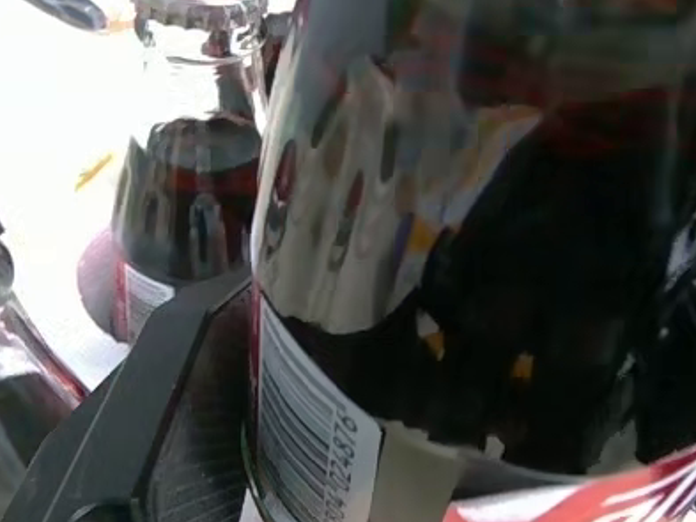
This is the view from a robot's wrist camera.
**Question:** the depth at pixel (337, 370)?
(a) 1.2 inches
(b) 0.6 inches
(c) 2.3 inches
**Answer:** (c) 2.3 inches

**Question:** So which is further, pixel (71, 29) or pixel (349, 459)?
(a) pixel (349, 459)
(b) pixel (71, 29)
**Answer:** (b) pixel (71, 29)

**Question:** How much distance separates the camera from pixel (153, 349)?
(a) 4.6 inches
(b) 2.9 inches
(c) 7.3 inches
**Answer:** (b) 2.9 inches

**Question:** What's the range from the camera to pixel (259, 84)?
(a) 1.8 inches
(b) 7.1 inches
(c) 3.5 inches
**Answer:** (b) 7.1 inches

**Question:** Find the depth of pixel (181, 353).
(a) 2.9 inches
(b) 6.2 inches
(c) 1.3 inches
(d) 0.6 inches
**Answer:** (a) 2.9 inches

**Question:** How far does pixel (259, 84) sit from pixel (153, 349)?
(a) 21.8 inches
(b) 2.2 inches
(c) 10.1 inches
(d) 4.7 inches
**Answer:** (d) 4.7 inches

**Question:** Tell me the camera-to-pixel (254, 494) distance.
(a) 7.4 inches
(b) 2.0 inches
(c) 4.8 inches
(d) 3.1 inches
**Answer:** (d) 3.1 inches

